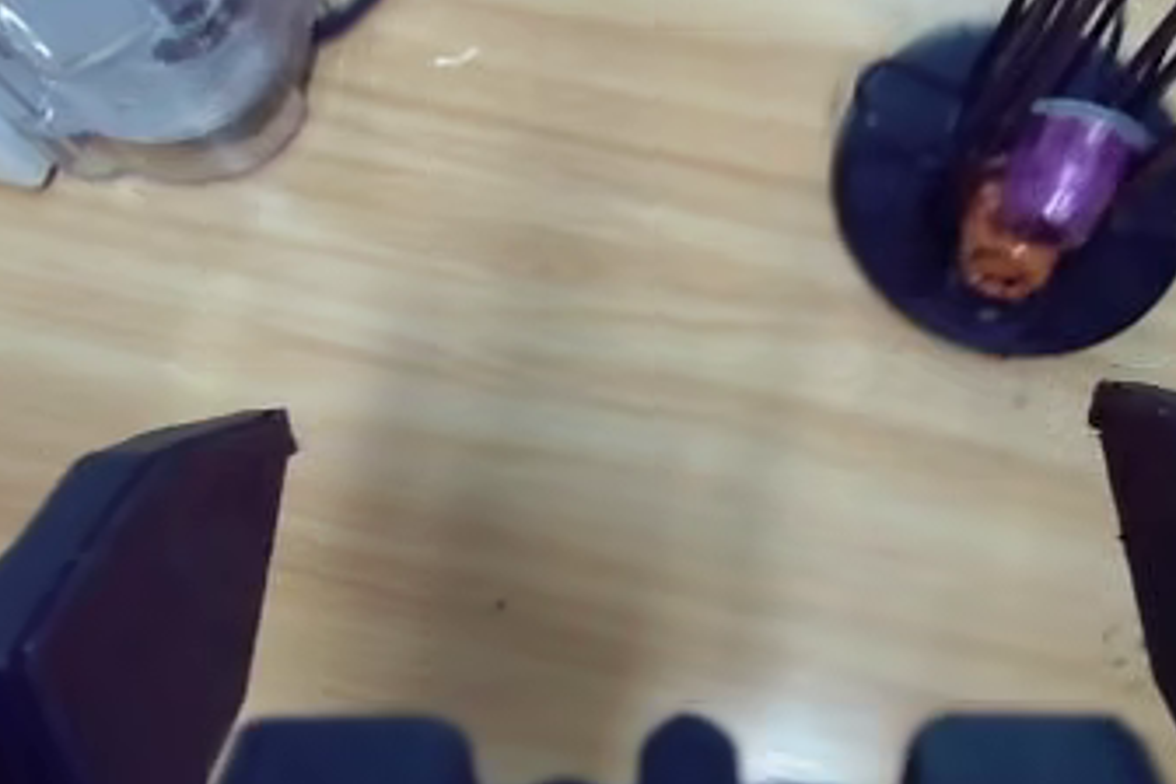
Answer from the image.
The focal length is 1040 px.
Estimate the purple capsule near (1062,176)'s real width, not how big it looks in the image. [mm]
25
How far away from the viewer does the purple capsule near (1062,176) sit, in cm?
24.8
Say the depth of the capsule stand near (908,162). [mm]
314
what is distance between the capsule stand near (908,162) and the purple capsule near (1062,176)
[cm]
7.3
